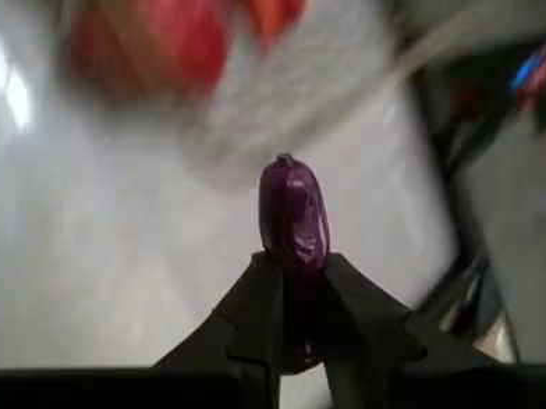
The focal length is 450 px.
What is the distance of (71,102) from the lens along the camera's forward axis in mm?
228

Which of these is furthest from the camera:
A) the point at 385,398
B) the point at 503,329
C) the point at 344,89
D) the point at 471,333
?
the point at 503,329

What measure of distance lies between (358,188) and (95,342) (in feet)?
0.747

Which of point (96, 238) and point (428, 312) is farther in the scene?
point (428, 312)

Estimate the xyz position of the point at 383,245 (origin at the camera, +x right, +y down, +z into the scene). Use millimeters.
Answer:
(95, 35, 393)

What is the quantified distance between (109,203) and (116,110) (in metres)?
0.052

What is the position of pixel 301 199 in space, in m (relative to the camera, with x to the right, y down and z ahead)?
(0.006, -0.001, 0.097)

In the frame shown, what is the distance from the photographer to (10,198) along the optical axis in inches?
8.39

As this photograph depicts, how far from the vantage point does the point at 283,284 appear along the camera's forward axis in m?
0.094

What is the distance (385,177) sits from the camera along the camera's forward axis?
1.282ft

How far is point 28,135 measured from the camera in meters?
0.217

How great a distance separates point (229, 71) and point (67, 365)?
19.7 cm

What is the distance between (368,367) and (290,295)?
0.093 feet

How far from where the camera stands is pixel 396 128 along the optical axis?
1.303ft

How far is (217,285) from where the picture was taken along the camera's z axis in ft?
0.955

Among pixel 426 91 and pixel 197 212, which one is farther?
pixel 426 91

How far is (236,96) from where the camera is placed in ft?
0.960

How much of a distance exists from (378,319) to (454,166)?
1.295ft

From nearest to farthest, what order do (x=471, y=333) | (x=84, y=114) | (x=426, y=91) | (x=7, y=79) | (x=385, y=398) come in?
(x=385, y=398)
(x=7, y=79)
(x=84, y=114)
(x=426, y=91)
(x=471, y=333)

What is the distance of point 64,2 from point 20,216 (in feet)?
0.366

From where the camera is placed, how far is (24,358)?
22.1 centimetres

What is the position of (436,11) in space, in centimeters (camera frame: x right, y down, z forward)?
(15.5, -18.4, 43.0)
